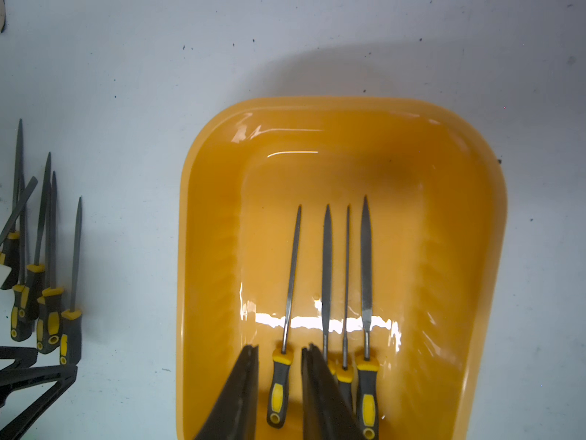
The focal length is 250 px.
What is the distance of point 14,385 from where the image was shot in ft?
0.57

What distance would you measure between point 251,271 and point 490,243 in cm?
15.8

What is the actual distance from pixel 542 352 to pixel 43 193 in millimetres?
452

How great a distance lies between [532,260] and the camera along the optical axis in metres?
0.18

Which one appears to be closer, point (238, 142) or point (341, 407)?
point (341, 407)

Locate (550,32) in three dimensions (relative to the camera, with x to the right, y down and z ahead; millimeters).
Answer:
(157, -108, 164)

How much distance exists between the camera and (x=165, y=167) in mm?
214

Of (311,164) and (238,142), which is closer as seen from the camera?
(238,142)

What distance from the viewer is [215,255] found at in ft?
0.59

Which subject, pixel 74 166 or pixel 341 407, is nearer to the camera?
pixel 341 407

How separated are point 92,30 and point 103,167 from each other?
0.376 ft

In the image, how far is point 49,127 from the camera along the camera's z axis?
0.23 metres

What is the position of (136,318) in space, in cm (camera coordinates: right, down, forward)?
(-15.9, 9.3, 23.8)

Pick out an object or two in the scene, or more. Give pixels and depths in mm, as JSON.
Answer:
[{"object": "file", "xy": [279, 385], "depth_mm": 203}]

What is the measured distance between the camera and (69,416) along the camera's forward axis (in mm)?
270

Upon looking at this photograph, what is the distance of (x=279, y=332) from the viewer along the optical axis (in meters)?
0.21

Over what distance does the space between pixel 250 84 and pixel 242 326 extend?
19.0 cm

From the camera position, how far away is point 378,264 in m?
0.19
